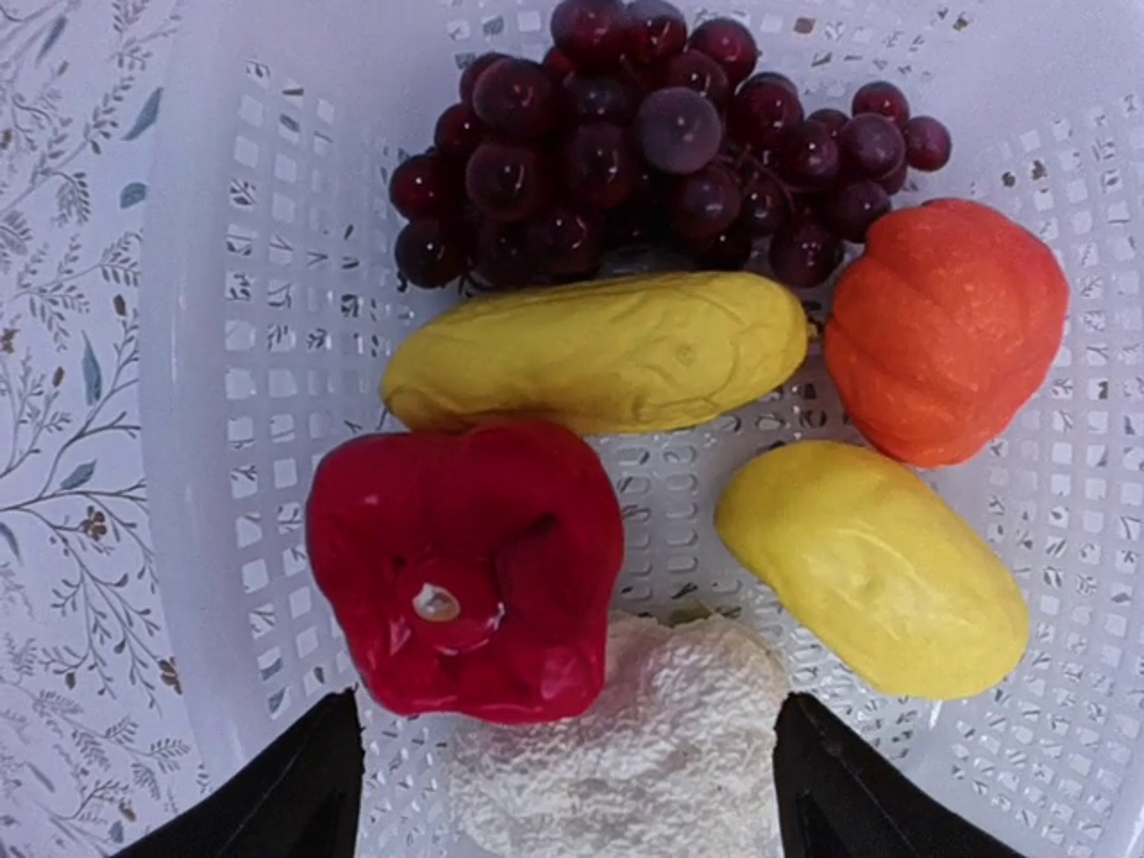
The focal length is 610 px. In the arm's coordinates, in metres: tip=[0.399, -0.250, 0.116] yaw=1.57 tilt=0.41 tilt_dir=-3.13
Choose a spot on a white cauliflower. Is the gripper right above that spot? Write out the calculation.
White cauliflower: at (662, 773)
Where the gripper would land: (569, 672)
Error right in the image ~ 0.023 m
Error up in the image ~ -0.038 m
Image right, in the arm's axes = (cos(yaw), sin(yaw)) = (cos(1.57), sin(1.57)) = (0.001, 1.000)
Image up, in the arm's axes = (-sin(yaw), cos(yaw)) = (-1.000, 0.001)
Move = error right * image right + error up * image up = 0.023 * (0.001, 1.000) + (-0.038) * (-1.000, 0.001) = (0.038, 0.023) m
New position = tip + move = (0.399, -0.250) + (0.038, 0.023) = (0.437, -0.227) m
Length of the move = sqrt(0.038**2 + 0.023**2) = 0.044 m
Lined up (within 0.02 m)? 0.044 >= 0.02, so no
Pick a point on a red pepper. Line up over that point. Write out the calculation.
Red pepper: at (467, 553)
Where the gripper would land: (569, 672)
Error right in the image ~ -0.020 m
Error up in the image ~ 0.025 m
Image right, in the arm's axes = (cos(yaw), sin(yaw)) = (cos(1.57), sin(1.57)) = (0.001, 1.000)
Image up, in the arm's axes = (-sin(yaw), cos(yaw)) = (-1.000, 0.001)
Move = error right * image right + error up * image up = -0.020 * (0.001, 1.000) + 0.025 * (-1.000, 0.001) = (-0.025, -0.020) m
New position = tip + move = (0.399, -0.250) + (-0.025, -0.020) = (0.374, -0.270) m
Length of the move = sqrt((-0.025)**2 + (-0.020)**2) = 0.032 m
Already lined up (within 0.02 m)? 0.032 >= 0.02, so no
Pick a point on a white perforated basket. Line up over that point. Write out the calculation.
White perforated basket: at (1039, 124)
Where the gripper would land: (569, 672)
Error right in the image ~ 0.157 m
Error up in the image ~ 0.148 m
Image right, in the arm's axes = (cos(yaw), sin(yaw)) = (cos(1.57), sin(1.57)) = (0.001, 1.000)
Image up, in the arm's axes = (-sin(yaw), cos(yaw)) = (-1.000, 0.001)
Move = error right * image right + error up * image up = 0.157 * (0.001, 1.000) + 0.148 * (-1.000, 0.001) = (-0.148, 0.157) m
New position = tip + move = (0.399, -0.250) + (-0.148, 0.157) = (0.251, -0.093) m
Length of the move = sqrt((-0.148)**2 + 0.157**2) = 0.216 m
Already lined up (within 0.02 m)? 0.216 >= 0.02, so no
